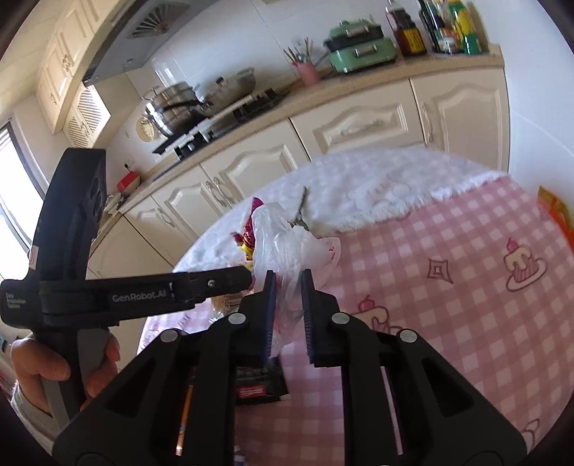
Can you tell how far point x=427, y=331 is from the camera in cm? Roughly is fine. around 13 centimetres
Determine whether point x=387, y=126 is positioned at a distance of less than 150 centimetres from the camera. (yes/no) yes
At what distance from the camera does point x=348, y=58 appear in cm? Roughly is fine. around 58 centimetres
Where along the depth axis is point x=120, y=188, counting from the camera in cm? Roughly is fine. around 148 centimetres
